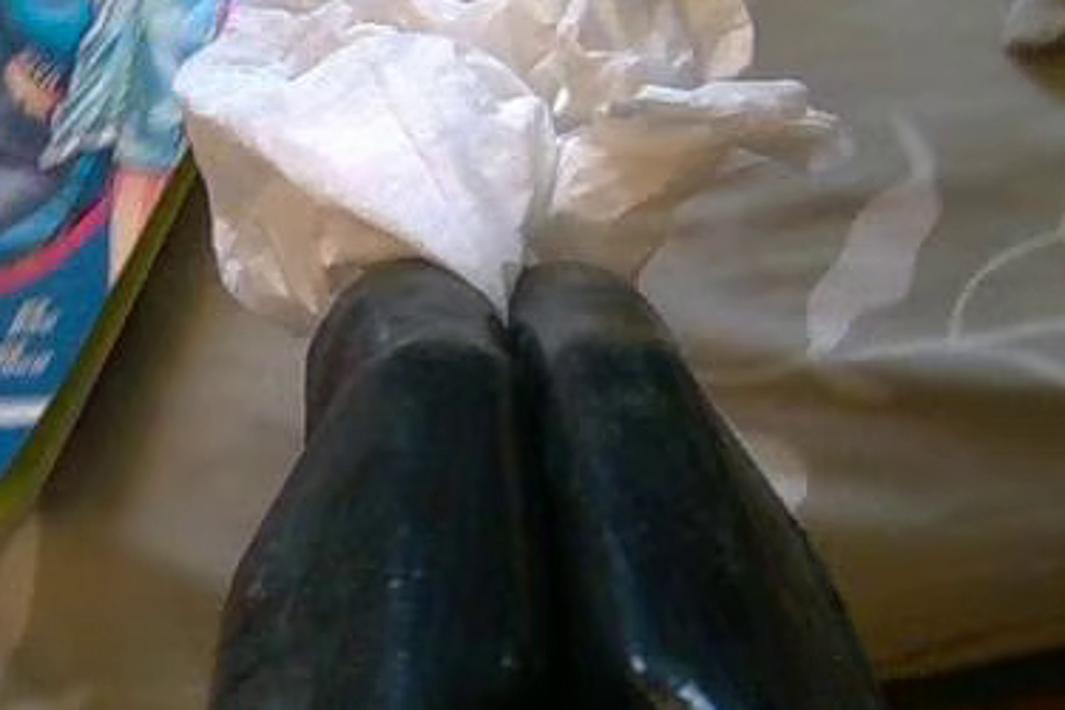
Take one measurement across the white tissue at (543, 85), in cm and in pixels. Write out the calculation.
Real size ~ 6.5 cm
Opposite edges: (203, 169), (750, 35)
Apparent size = sqrt((750 - 203)**2 + (169 - 35)**2) = 563 px
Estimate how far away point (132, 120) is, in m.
0.249
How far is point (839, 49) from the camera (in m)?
0.276
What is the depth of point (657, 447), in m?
0.063
